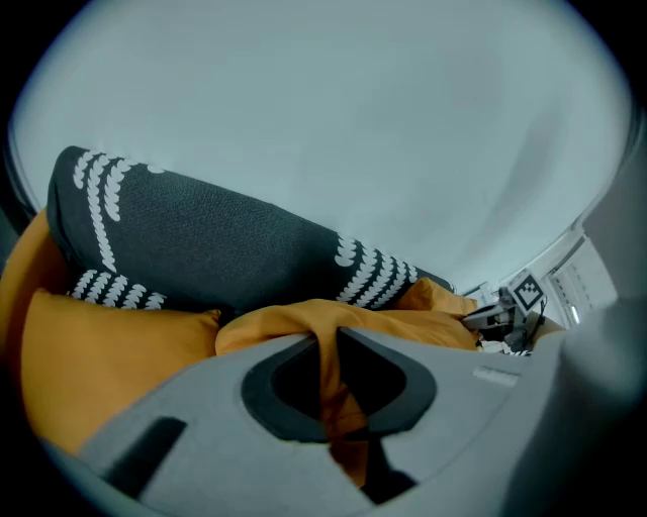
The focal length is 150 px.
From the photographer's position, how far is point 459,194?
0.26 meters

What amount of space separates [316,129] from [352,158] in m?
0.07

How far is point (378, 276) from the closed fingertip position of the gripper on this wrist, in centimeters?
27.5

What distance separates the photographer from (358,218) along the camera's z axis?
0.30 m

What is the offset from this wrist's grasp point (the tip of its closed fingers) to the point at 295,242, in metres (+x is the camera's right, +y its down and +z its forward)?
(-0.061, -0.078, 0.152)

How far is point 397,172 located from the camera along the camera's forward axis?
22.8 centimetres

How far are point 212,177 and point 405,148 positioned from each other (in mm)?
314

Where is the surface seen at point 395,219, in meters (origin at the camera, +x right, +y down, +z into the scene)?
(0.153, -0.083, 0.314)

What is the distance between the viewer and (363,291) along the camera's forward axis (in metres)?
0.37

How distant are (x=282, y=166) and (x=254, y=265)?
17.1cm

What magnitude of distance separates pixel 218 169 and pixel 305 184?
144 mm

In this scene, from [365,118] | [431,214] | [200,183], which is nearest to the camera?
[365,118]

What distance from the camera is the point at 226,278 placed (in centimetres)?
25.4

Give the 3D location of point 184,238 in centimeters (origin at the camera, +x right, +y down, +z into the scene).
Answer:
(-22.8, -3.0, 19.3)

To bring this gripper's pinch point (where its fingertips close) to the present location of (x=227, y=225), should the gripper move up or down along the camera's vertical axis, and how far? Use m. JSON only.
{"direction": "up", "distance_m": 0.103}

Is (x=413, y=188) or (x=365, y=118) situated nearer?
(x=365, y=118)

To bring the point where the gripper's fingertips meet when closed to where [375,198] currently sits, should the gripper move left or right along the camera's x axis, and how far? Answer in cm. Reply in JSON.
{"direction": "right", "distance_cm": 8.4}

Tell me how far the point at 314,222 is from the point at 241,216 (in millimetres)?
137

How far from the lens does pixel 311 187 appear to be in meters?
0.24

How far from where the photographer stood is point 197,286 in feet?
0.81

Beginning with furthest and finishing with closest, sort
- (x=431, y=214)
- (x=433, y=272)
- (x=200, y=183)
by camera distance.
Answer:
1. (x=433, y=272)
2. (x=431, y=214)
3. (x=200, y=183)

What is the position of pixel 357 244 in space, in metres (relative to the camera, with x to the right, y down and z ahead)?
(0.068, -0.027, 0.327)

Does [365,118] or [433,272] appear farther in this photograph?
[433,272]

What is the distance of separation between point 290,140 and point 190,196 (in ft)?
0.56

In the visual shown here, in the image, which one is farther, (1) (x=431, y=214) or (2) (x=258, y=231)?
(1) (x=431, y=214)

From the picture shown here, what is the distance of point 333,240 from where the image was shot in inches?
11.53

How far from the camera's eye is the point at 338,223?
30.9 cm
